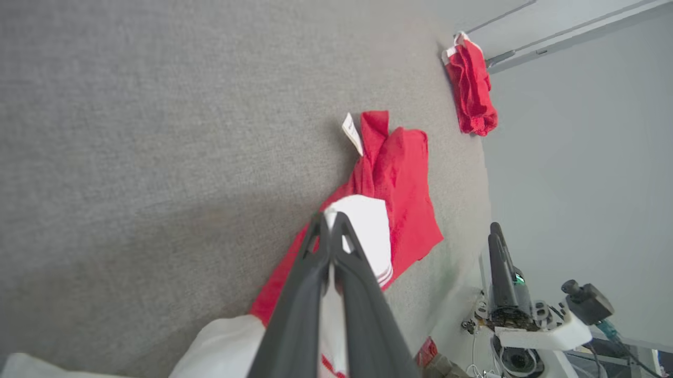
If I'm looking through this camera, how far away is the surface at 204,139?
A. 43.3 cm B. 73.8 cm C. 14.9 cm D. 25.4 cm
C
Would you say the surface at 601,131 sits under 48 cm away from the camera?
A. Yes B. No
B
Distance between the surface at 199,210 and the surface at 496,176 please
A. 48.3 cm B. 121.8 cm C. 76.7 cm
B
